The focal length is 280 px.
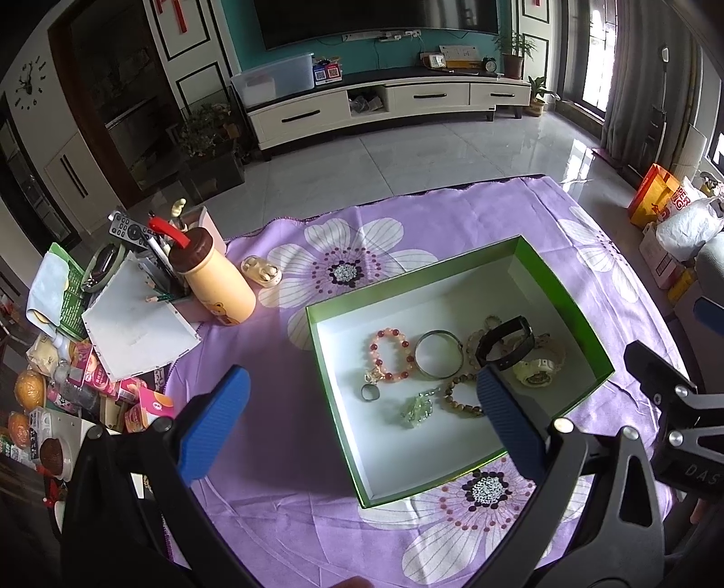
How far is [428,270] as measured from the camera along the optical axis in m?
0.299

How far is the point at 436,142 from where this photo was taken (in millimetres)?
1493

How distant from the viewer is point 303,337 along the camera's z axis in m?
0.346

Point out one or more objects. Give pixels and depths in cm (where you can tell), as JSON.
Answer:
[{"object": "green-rimmed white box", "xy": [340, 402]}, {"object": "red-pink bead bracelet", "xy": [391, 357]}, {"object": "ring", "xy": [369, 392]}, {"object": "black watch", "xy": [504, 339], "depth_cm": 30.2}, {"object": "tan bottle", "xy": [217, 289], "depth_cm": 31.7}, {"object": "cream watch", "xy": [538, 367], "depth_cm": 23.9}]

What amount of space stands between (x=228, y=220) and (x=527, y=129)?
216.5 centimetres

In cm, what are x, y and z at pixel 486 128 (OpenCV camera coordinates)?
(87.5, -112.2, 159.0)

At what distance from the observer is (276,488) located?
9.24 inches

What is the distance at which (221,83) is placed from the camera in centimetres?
128.8

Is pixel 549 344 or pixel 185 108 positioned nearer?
pixel 549 344

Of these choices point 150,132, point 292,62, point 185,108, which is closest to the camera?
point 292,62

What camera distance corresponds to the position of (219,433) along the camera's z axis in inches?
3.11

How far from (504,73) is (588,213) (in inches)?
54.41

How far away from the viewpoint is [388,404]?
282mm

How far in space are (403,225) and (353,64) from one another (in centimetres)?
173.9

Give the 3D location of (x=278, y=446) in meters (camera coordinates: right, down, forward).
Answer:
(-0.094, 0.179, 0.266)

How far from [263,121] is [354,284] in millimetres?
1505

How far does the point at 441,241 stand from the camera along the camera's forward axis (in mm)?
414
